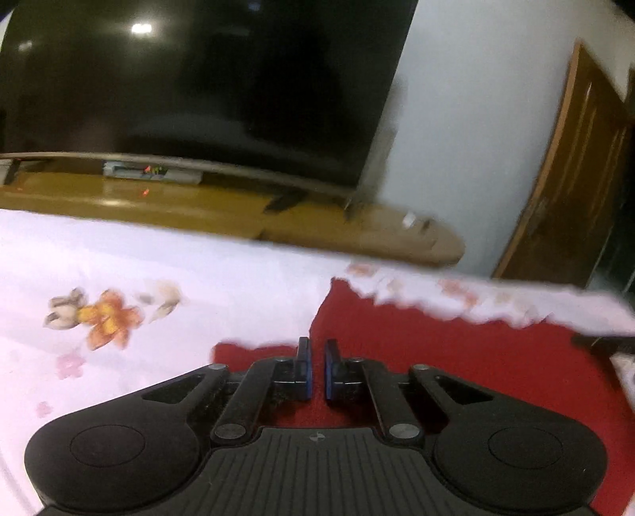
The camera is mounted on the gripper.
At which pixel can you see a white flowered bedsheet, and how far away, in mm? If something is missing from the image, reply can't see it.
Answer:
(159, 278), 207 millimetres
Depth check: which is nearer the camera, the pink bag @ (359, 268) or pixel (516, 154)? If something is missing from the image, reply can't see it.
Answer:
can't see it
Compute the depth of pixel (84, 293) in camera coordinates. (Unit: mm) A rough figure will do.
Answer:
161
